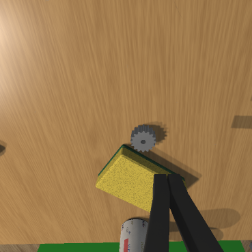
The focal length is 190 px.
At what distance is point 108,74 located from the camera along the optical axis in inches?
8.25

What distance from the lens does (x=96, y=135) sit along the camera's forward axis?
249mm

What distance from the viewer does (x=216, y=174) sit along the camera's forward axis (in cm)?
26.9

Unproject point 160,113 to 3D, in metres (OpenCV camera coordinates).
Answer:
(0.042, -0.014, 0.228)

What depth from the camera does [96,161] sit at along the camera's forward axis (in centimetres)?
27.2

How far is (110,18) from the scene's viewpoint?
0.18 m

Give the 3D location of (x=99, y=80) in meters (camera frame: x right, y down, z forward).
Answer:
(-0.028, -0.049, 0.214)

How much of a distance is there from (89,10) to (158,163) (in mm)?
193

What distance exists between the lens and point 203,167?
264mm

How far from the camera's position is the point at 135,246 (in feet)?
0.94

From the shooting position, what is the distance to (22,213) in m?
0.34
